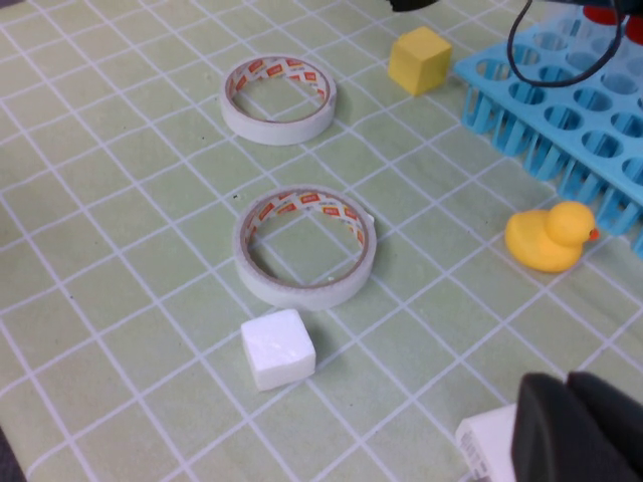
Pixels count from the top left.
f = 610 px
Question: What's the range from the camera to the spot at pixel (617, 379)?
Answer: approximately 37 centimeters

Question: camera distance: the spot at pixel (138, 430) less than the spot at pixel (20, 16)? Yes or no?
Answer: yes

Question: how far away is the spot at pixel (538, 58) from the camera in this shot
Answer: approximately 50 centimeters

Question: Does the gap between the lens and the spot at pixel (258, 295) exceed 20 centimeters? Yes or no?
Answer: yes

